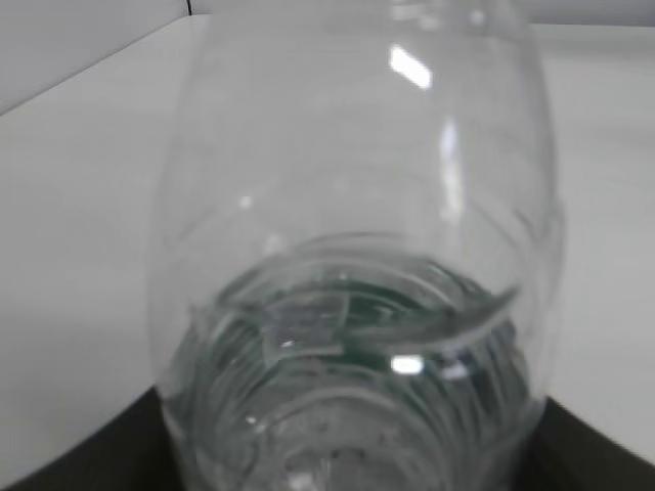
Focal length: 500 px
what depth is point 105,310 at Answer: 8.9 inches.
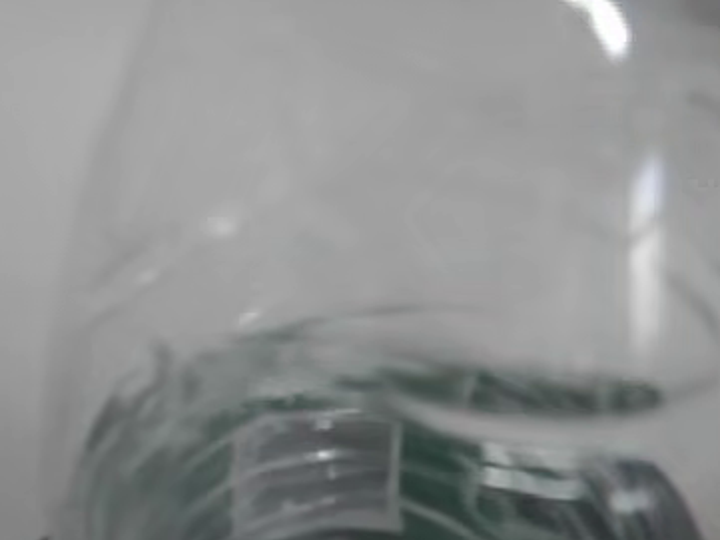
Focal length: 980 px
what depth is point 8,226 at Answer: 11.2 inches.
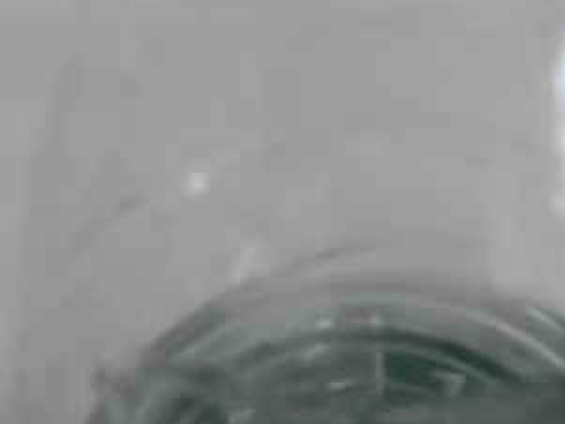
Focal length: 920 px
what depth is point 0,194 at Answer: 11.9 inches.
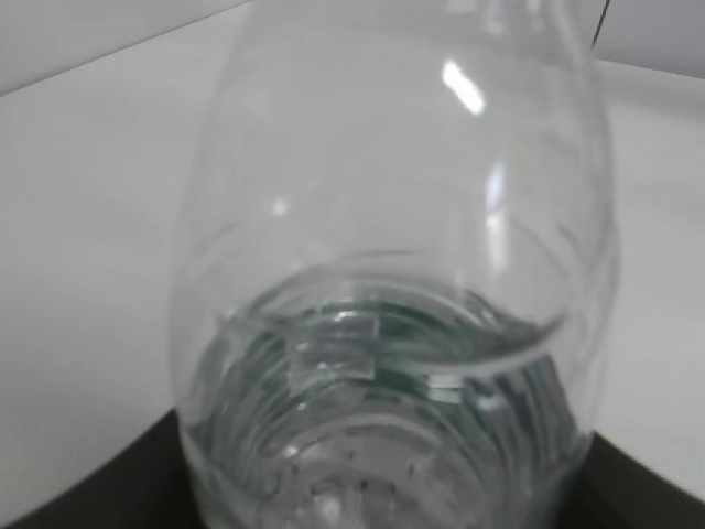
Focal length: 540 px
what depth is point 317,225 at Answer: 11.0 inches.
